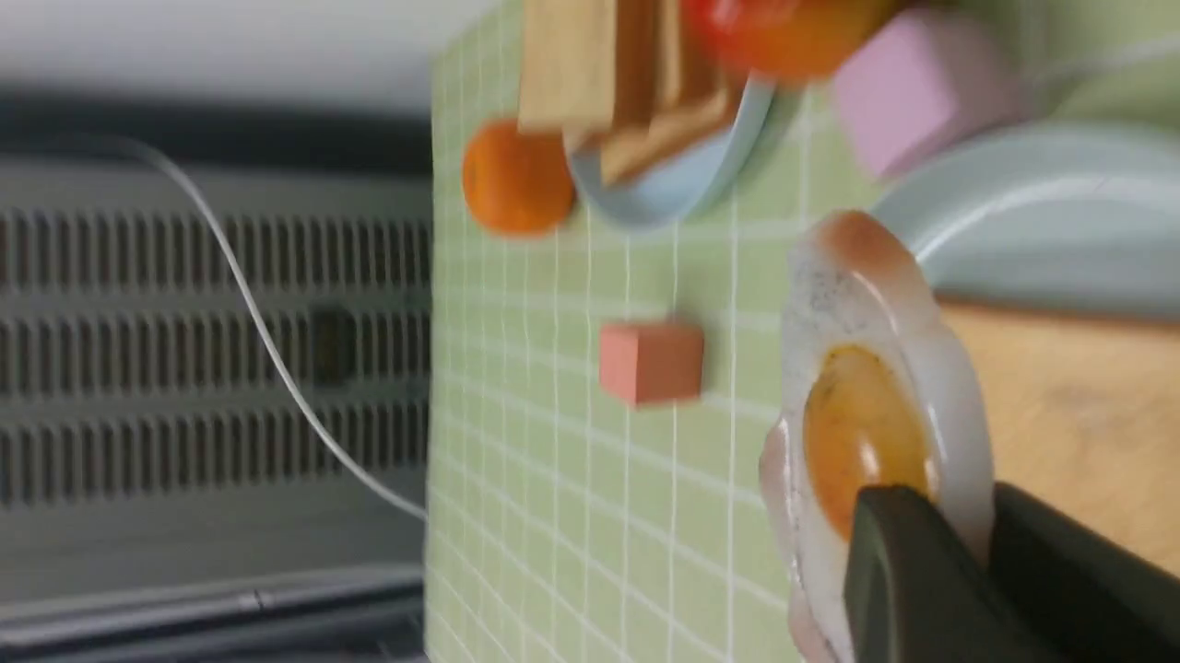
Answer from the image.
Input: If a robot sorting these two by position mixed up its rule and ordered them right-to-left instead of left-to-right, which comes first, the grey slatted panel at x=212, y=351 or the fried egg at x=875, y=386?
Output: The fried egg
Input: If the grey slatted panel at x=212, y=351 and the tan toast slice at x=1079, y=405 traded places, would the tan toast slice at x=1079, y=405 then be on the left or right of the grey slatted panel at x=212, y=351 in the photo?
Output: Left
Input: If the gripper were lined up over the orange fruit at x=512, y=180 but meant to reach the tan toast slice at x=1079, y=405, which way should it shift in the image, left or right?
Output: Right
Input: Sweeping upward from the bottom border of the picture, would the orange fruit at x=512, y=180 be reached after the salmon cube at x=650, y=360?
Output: Yes
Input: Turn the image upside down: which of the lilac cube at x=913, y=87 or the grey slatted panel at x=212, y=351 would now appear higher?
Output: The grey slatted panel
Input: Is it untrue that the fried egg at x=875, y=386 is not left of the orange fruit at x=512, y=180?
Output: No
